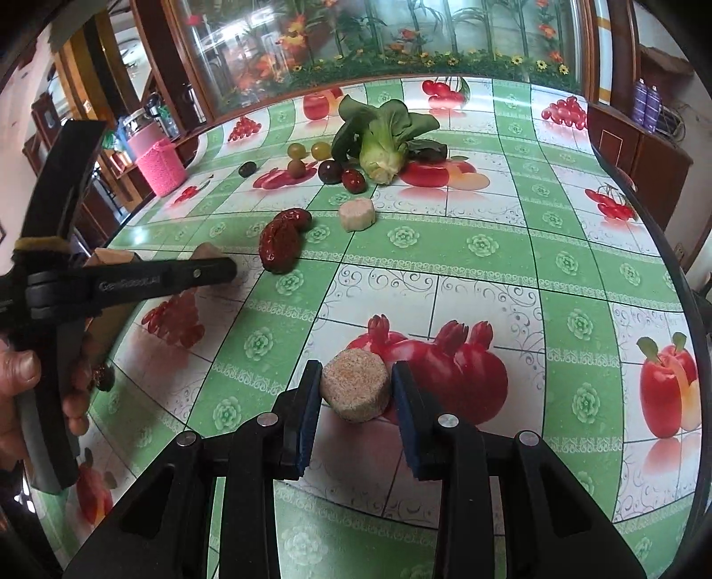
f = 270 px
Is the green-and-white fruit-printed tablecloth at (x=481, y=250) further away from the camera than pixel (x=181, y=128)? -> no
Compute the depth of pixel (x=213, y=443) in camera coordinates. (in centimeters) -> 6.9 cm
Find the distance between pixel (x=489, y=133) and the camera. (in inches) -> 11.3 in
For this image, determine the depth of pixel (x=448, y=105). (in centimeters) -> 30.5 cm
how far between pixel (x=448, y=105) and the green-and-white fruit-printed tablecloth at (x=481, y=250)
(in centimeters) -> 28.2 cm
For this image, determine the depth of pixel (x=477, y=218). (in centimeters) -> 19.1 cm
